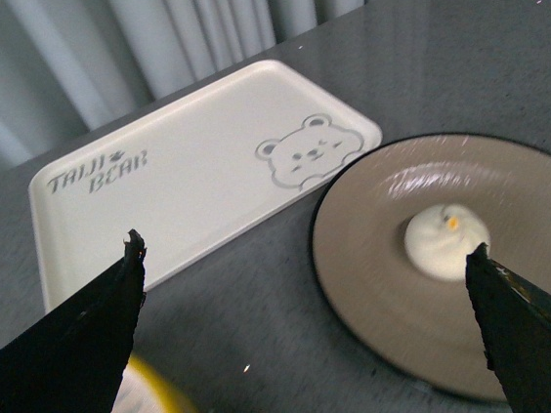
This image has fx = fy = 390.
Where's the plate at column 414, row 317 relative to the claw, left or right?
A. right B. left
A. right
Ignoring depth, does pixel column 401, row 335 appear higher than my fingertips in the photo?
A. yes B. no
B. no
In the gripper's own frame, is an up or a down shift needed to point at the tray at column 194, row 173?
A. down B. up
A. down
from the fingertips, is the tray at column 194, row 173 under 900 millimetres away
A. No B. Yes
B. Yes
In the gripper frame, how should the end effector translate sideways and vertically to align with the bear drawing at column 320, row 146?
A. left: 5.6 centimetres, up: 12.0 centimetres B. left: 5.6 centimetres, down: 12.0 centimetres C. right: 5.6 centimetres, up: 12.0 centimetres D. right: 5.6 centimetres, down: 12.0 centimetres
D. right: 5.6 centimetres, down: 12.0 centimetres
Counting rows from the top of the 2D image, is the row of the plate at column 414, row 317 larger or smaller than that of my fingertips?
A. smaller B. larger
B. larger
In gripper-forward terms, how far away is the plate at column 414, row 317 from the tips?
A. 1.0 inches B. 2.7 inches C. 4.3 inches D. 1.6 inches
C. 4.3 inches
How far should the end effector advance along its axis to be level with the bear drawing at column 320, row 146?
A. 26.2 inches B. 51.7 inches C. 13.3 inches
C. 13.3 inches
